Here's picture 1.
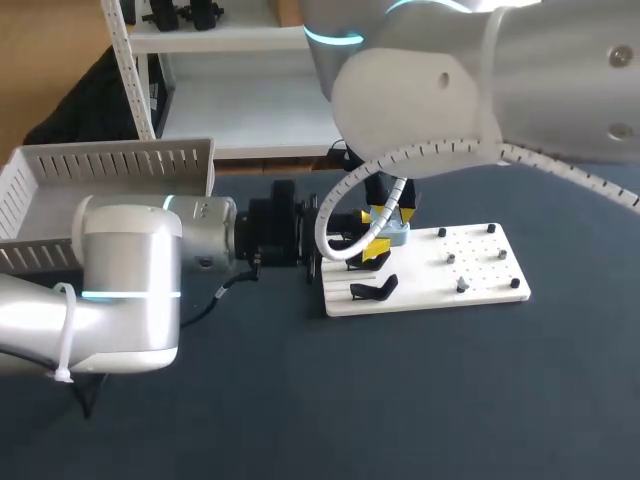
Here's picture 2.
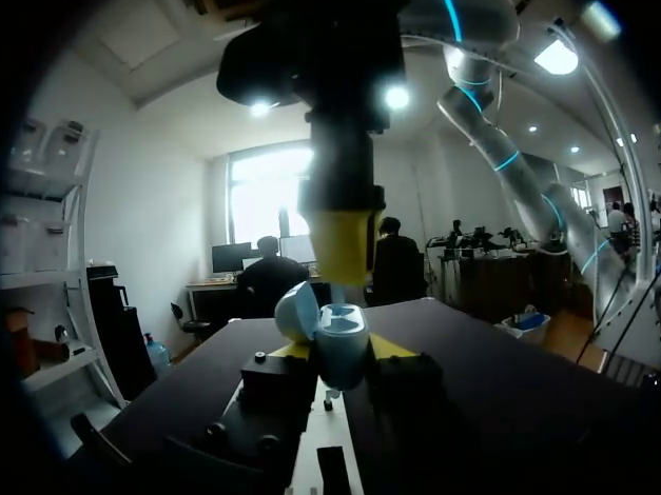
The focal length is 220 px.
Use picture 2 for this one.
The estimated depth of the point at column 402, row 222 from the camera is two hundred eighty-six centimetres.
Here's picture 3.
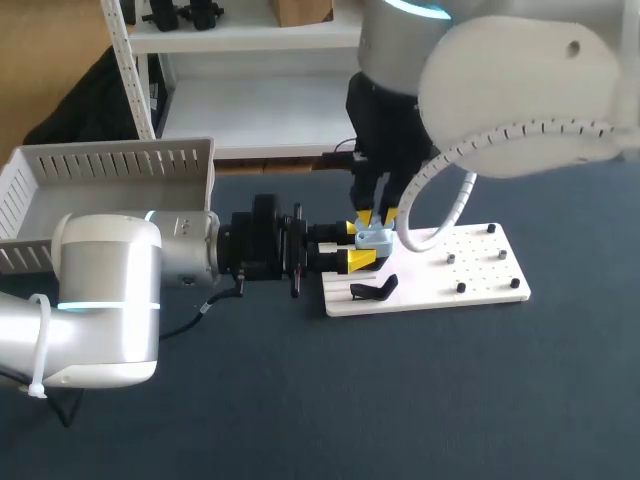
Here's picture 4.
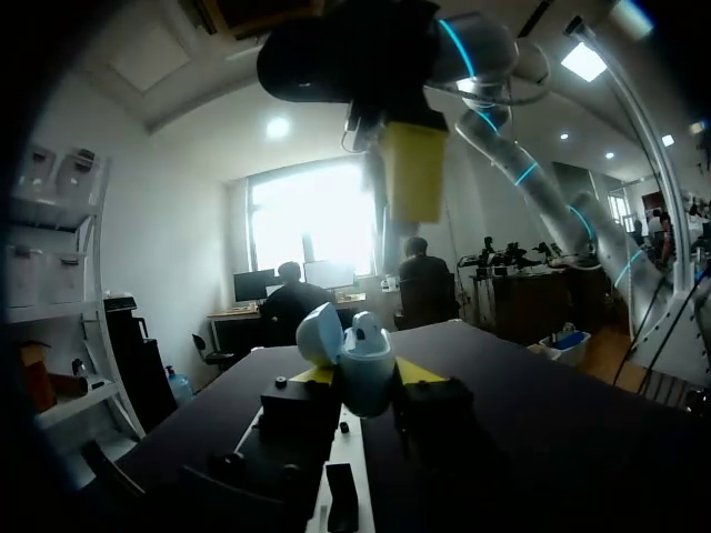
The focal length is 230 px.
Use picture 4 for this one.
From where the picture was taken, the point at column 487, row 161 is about two hundred sixty-three centimetres away.
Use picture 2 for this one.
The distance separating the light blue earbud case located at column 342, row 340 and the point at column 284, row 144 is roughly three hundred twenty-five centimetres.
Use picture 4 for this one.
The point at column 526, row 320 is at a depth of one hundred forty-six centimetres.
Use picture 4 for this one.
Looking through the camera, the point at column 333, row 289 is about two hundred fifty centimetres away.
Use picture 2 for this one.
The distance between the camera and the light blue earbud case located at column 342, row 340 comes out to nine centimetres.
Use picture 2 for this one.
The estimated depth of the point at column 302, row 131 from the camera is two hundred sixty-two centimetres.
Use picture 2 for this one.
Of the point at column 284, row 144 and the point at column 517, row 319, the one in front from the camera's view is the point at column 517, row 319.
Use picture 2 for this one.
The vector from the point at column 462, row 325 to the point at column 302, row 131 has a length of two hundred eighty-seven centimetres.
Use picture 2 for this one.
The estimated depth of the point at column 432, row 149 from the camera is two hundred sixty-eight centimetres.
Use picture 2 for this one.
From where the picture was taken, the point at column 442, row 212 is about two hundred seventy-two centimetres away.
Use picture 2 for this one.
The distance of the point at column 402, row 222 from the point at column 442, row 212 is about fifty-nine centimetres.
